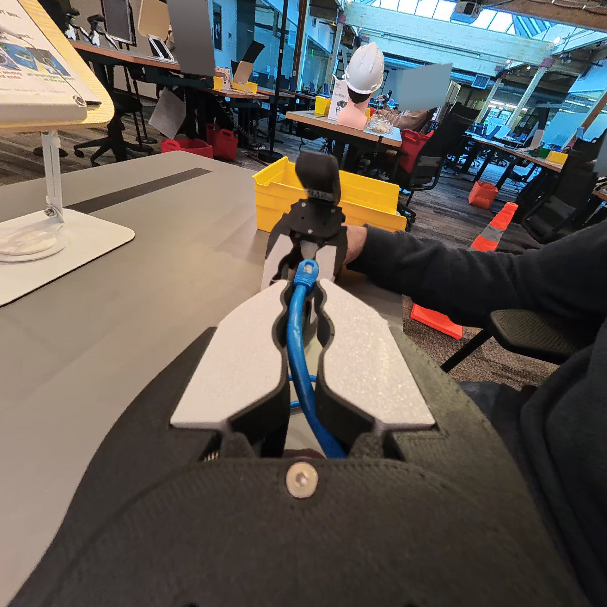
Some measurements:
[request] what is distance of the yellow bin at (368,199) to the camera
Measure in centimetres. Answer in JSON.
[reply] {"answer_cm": 61.5}
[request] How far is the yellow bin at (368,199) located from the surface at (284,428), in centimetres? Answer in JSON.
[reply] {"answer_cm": 55.7}
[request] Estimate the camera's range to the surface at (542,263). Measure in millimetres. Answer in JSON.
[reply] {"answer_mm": 346}
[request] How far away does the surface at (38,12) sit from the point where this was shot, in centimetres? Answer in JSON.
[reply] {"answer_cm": 32.4}
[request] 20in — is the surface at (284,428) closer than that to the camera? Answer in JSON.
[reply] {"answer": true}
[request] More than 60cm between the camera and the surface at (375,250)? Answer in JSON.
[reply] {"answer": false}
